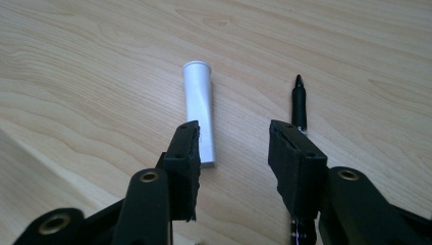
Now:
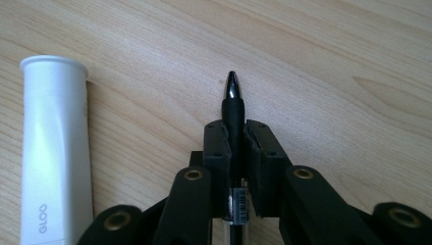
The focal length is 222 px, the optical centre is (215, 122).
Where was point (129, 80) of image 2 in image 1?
[231, 79]
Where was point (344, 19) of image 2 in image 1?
[360, 48]
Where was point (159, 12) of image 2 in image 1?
[246, 45]
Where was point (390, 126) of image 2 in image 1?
[396, 107]
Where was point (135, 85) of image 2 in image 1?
[234, 82]
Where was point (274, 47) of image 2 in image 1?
[316, 63]
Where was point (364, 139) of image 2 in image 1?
[378, 114]
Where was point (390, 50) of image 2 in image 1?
[392, 65]
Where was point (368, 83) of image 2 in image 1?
[379, 83]
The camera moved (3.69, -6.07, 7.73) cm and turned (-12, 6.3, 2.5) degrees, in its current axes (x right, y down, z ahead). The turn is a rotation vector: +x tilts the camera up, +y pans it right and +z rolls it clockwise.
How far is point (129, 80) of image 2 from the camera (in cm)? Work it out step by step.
Same point in image 1: (231, 79)
Lens distortion: small
With the camera's turn undone = (231, 79) rotated by (12, -6.3, -2.5) degrees = (204, 28)
Shift in x = 204 − 129 = 75 px
Pixels from centre = 204 − 215 = -11 px
Depth = (focal length × move right − pixels from centre × move ahead) ÷ shift = (222 × 3.69 − (-11) × 7.73) ÷ 75 = (819.18 − (-85.03)) ÷ 75 = 904.21 ÷ 75 = 12.1 cm
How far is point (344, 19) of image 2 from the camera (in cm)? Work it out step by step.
Same point in image 1: (360, 48)
Lens distortion: small
With the camera's turn undone = (360, 48) rotated by (12, -6.3, -2.5) degrees = (335, -8)
Shift in y = -8 − 19 = -27 px
Pixels from centre = -8 − 122 = -130 px
Depth = (focal length × move down − pixels from centre × move ahead) ÷ shift = (222 × (-6.07) − (-130) × 7.73) ÷ (-27) = (-1347.54 − (-1004.9)) ÷ (-27) = -342.64 ÷ (-27) = 12.7 cm
